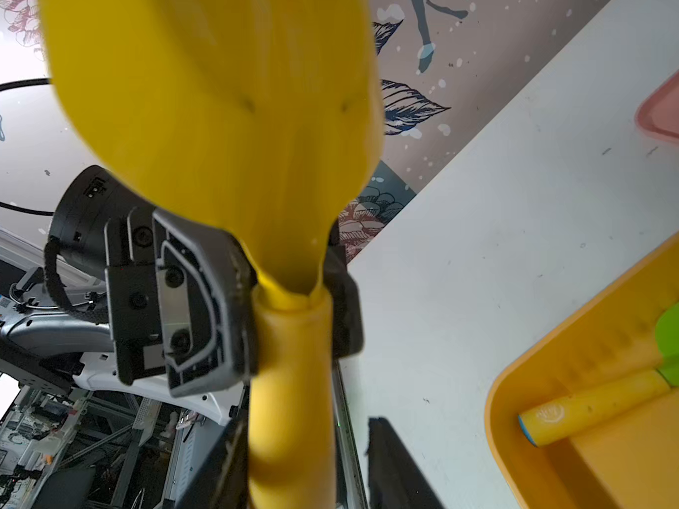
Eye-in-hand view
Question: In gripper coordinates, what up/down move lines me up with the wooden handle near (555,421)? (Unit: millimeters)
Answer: 144 down

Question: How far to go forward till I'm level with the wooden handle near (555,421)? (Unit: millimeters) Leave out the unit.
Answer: 114

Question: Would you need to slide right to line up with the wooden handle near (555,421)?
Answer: yep

